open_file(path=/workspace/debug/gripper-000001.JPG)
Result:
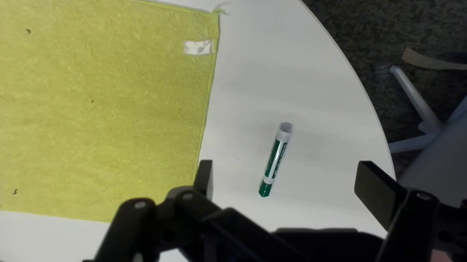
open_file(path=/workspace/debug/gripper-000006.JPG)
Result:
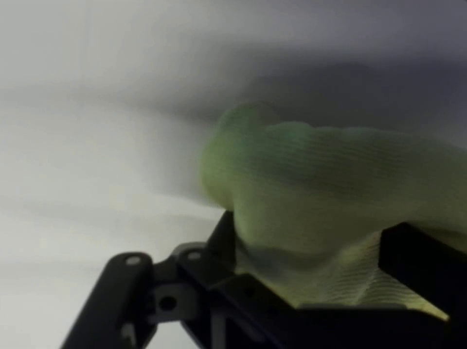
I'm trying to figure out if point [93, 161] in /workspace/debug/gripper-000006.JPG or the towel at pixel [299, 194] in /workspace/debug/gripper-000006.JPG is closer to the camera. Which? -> The closer one is the towel at pixel [299, 194] in /workspace/debug/gripper-000006.JPG.
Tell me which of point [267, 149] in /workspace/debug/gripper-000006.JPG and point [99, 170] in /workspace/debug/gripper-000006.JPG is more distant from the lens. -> Point [99, 170] in /workspace/debug/gripper-000006.JPG is further away.
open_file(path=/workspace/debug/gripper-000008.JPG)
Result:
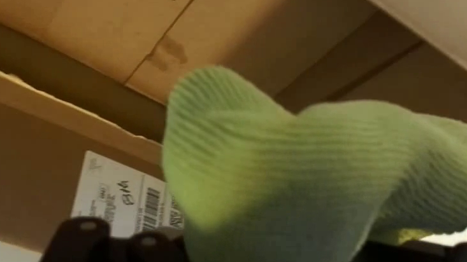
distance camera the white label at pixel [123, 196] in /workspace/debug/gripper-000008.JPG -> Looks like 0.481 m.
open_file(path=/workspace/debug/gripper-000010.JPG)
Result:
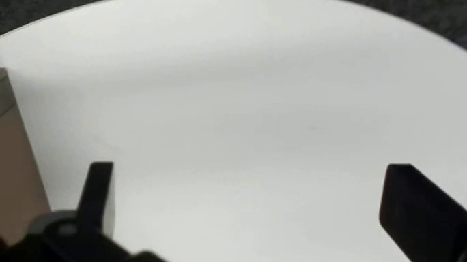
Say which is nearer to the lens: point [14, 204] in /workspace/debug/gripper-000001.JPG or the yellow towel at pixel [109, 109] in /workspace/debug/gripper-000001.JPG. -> The yellow towel at pixel [109, 109] in /workspace/debug/gripper-000001.JPG is nearer the lens.
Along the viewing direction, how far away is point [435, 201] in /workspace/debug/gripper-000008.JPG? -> Estimated at 0.118 m.
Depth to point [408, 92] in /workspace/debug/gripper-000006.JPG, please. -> Roughly 0.137 m.
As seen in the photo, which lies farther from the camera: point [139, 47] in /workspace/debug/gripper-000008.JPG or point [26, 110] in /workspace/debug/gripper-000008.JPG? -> Farther: point [139, 47] in /workspace/debug/gripper-000008.JPG
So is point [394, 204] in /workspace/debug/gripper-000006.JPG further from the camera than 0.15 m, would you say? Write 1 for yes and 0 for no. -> 0
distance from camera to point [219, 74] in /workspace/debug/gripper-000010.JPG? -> Its depth is about 0.641 m.
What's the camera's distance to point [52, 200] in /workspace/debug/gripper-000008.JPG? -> Maybe 0.420 m.
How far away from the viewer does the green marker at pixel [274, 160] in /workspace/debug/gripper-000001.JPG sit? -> It's roughly 0.426 m from the lens.
